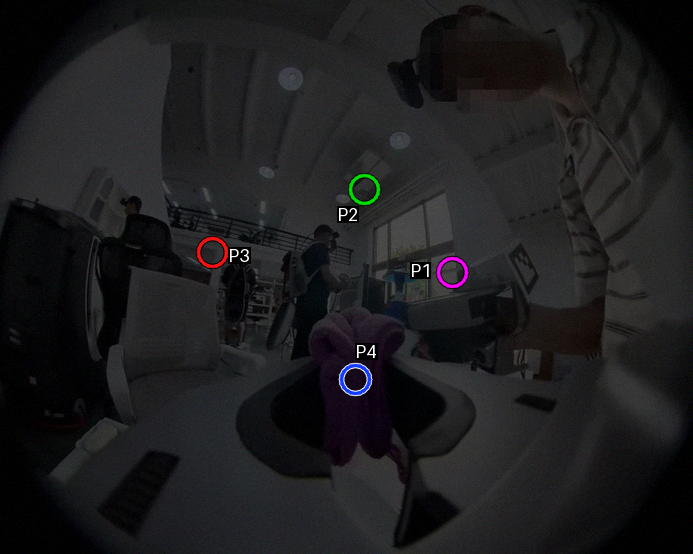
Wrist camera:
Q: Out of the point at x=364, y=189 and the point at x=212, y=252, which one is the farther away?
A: The point at x=364, y=189 lies farther out.
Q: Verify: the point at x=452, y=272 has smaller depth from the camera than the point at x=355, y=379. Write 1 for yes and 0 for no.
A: 0
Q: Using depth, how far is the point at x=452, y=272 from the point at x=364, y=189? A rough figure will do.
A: About 14 feet apart.
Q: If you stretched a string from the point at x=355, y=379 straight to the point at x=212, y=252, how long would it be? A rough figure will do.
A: Roughly 21 feet in a straight line.
